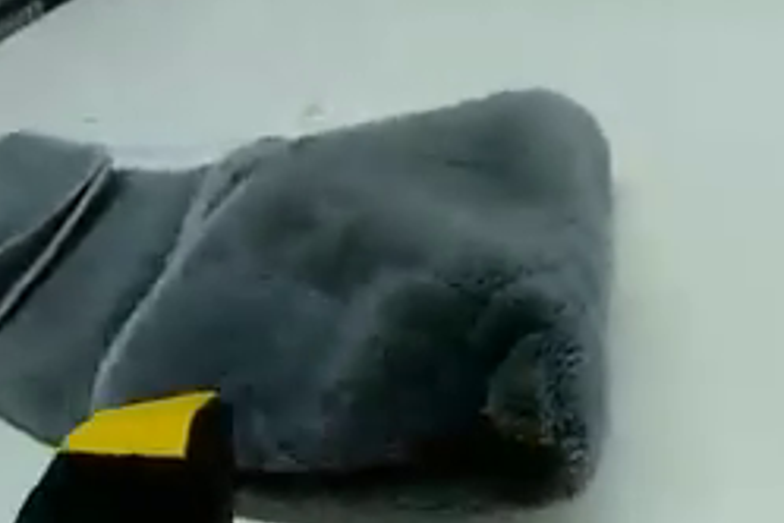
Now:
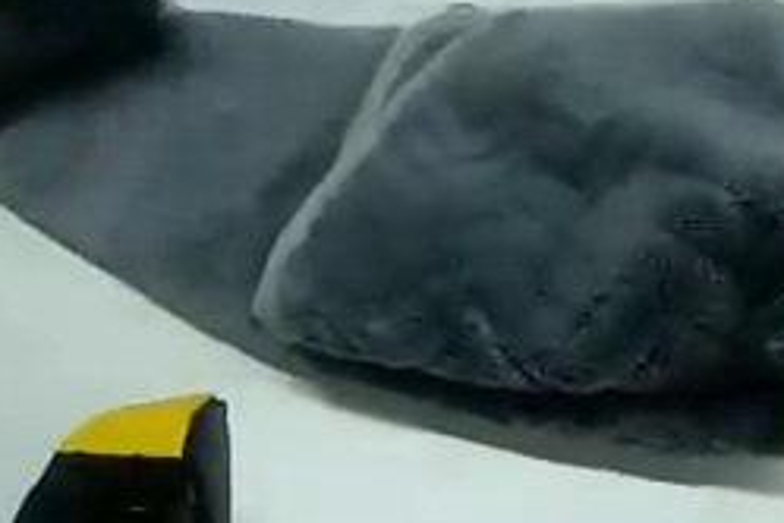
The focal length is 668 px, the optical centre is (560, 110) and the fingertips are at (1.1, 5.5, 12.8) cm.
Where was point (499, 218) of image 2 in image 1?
[269, 325]
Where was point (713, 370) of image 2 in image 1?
[449, 437]
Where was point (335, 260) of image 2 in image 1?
[143, 377]
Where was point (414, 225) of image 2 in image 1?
[204, 339]
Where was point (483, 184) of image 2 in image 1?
[258, 297]
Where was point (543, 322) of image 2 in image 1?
[301, 411]
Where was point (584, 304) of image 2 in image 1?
[332, 391]
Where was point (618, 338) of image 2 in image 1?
[364, 418]
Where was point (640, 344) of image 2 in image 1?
[383, 422]
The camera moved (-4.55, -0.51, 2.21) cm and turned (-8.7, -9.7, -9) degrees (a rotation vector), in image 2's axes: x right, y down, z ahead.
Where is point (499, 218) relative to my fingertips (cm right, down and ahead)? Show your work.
Match in image 1: (269, 325)
Lens distortion: too large to triangulate
Depth by eye: about 17.7 cm
Right of the camera = (x - centre x) * depth / focal length = (499 - 560) * 17.7 / 668 = -1.6 cm
Down from the camera = (y - centre y) * depth / focal length = (218 - 110) * 17.7 / 668 = 2.9 cm
From the fingertips = (right, down, depth) - fingertips = (-1.6, 2.9, 17.7) - (1.1, 5.5, 12.8) = (-2.7, -2.6, 4.9) cm
Would the fingertips close on that exact spot? no
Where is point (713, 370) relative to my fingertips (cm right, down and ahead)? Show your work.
Match in image 1: (449, 437)
Lens distortion: too large to triangulate
Depth by eye: about 13.7 cm
Right of the camera: about 3.4 cm
Down from the camera: about 5.7 cm
From the fingertips = (right, down, depth) - fingertips = (3.4, 5.7, 13.7) - (1.1, 5.5, 12.8) = (2.3, 0.2, 0.9) cm
Would the fingertips close on that exact spot? maybe
